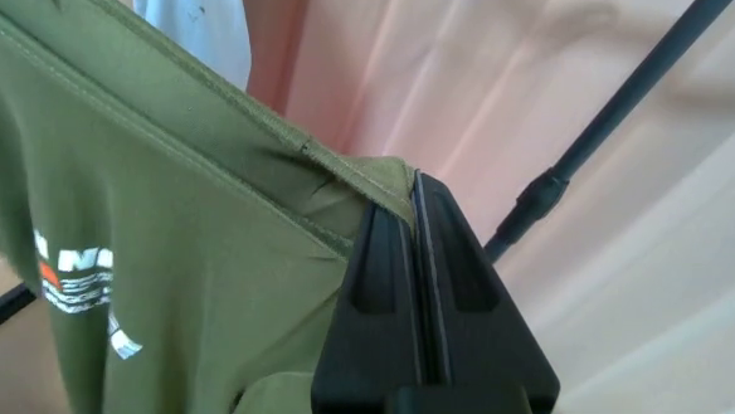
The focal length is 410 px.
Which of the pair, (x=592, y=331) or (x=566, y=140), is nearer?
(x=566, y=140)

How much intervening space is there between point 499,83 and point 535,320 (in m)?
0.461

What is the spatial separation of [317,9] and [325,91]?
122mm

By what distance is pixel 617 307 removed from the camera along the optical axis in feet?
2.234

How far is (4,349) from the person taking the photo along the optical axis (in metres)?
0.809

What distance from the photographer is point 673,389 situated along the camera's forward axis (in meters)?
0.770

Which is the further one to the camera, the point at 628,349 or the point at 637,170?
the point at 628,349

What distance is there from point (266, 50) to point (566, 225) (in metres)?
0.543

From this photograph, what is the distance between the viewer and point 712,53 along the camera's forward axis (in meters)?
0.438

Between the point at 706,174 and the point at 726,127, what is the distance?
2.56 inches

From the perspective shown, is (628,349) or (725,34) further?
(628,349)

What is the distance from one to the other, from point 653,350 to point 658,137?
43.1 centimetres

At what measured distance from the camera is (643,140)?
1.686ft

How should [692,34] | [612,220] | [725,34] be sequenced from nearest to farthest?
[692,34] → [725,34] → [612,220]

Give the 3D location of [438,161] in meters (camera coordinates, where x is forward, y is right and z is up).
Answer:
(0.652, 0.114, 0.072)

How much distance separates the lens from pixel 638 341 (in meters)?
0.716

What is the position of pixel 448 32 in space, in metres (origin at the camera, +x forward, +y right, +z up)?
(0.530, 0.107, 0.229)

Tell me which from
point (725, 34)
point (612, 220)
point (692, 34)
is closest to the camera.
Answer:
point (692, 34)

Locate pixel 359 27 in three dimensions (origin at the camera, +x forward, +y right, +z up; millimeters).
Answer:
(567, -11, 250)

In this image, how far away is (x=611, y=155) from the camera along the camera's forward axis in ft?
1.768

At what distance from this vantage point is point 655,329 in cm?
68.5

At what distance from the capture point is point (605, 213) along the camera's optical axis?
0.590 metres
